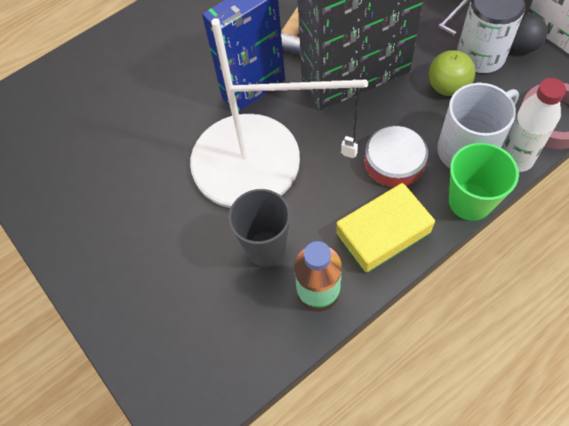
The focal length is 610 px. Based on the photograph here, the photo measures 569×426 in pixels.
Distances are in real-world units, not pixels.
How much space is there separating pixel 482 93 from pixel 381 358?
0.767 m

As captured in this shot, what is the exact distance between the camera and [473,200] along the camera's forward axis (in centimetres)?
75.2

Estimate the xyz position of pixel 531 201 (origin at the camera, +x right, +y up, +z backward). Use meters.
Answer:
(0.631, 0.028, -1.562)

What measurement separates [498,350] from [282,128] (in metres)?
0.830

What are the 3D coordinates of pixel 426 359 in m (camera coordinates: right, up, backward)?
(0.324, -0.336, -1.394)

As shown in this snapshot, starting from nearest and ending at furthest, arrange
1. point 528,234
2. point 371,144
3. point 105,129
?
point 371,144 → point 105,129 → point 528,234

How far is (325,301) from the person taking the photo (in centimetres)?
74.3

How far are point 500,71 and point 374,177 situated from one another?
0.908 feet

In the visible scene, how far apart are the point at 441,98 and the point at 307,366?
44.8 centimetres

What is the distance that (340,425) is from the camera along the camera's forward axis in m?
1.340

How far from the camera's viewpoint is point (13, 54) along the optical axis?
6.227 feet

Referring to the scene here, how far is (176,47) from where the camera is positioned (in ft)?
3.249

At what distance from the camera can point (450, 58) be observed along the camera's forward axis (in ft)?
2.859

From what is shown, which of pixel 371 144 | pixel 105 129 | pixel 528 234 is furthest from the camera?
pixel 528 234

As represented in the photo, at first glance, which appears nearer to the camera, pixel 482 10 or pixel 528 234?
pixel 482 10

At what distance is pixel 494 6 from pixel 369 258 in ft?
1.307

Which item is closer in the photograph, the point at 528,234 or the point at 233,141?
the point at 233,141

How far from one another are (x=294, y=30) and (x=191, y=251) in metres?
0.395

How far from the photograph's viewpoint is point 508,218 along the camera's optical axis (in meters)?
1.544

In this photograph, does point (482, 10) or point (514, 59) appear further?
point (514, 59)

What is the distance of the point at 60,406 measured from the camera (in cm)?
139.4

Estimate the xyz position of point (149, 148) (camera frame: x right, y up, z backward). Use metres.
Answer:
(-0.199, 0.095, -0.902)

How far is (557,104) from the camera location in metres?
0.737
